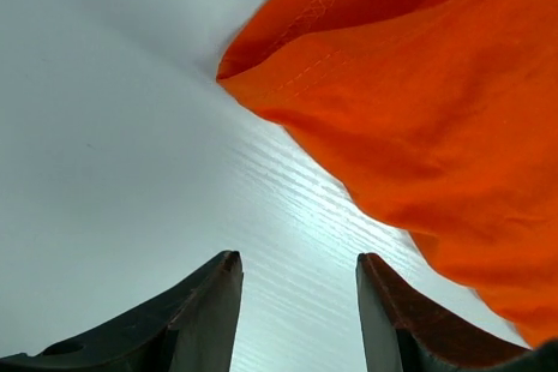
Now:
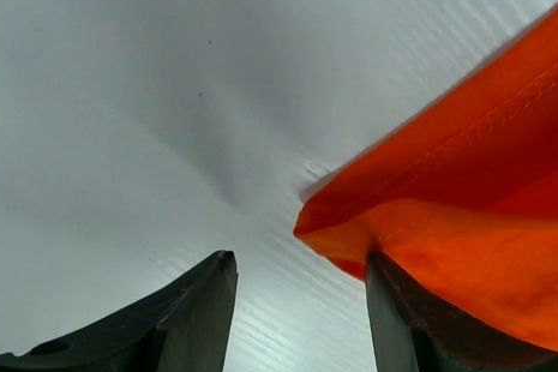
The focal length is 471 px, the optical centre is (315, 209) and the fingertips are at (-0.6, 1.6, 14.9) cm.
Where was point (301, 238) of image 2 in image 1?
[224, 85]
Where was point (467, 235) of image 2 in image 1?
[371, 73]
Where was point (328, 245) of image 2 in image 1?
[249, 93]
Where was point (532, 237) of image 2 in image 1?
[427, 68]
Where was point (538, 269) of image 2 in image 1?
[437, 99]
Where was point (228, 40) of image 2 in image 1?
out of view
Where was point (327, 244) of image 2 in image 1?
[248, 92]
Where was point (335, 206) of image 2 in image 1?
[251, 51]
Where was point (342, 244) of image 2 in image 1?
[261, 91]
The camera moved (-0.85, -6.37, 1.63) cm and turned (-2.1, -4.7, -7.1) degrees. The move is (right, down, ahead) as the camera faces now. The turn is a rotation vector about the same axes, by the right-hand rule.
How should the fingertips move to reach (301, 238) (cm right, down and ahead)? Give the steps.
In image 1: (224, 85)
Lens distortion: small
Corrected for the turn = (224, 85) rotated by (2.1, 4.7, 7.1) degrees = (280, 60)
Parallax in y = 60 − 238 = -178 px
Pixels from centre = 60 − 209 = -149 px
Depth = (focal length × move down − pixels from centre × move ahead) / parallax = (471 × (-6.37) − (-149) × 1.63) / (-178) = (-3000.27 − (-242.87)) / (-178) = -2757.4 / (-178) = 15.5 cm
Right of the camera = (x − centre x) × depth / focal length = (301 − 315) × 15.5 / 471 = -0.5 cm
Down from the camera = (y − centre y) × depth / focal length = (238 − 209) × 15.5 / 471 = 1.0 cm
From the fingertips = (right, down, depth) − fingertips = (-0.5, 1.0, 15.5) − (-0.6, 1.6, 14.9) = (0.1, -0.6, 0.6) cm
Would closing now pinch that exact spot? maybe
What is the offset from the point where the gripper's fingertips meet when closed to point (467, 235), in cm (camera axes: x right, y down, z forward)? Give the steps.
In image 1: (371, 73)
Lens distortion: small
Corrected for the turn = (371, 73) rotated by (2.1, 4.7, 7.1) degrees = (429, 63)
Parallax in y = 63 − 235 = -172 px
Pixels from centre = 63 − 209 = -146 px
Depth = (focal length × move down − pixels from centre × move ahead) / parallax = (471 × (-6.37) − (-146) × 1.63) / (-172) = (-3000.27 − (-237.98)) / (-172) = -2762.29 / (-172) = 16.1 cm
Right of the camera = (x − centre x) × depth / focal length = (467 − 315) × 16.1 / 471 = 5.2 cm
Down from the camera = (y − centre y) × depth / focal length = (235 − 209) × 16.1 / 471 = 0.9 cm
From the fingertips = (right, down, depth) − fingertips = (5.2, 0.9, 16.1) − (-0.6, 1.6, 14.9) = (5.8, -0.7, 1.2) cm
Would closing now pinch that exact spot? no
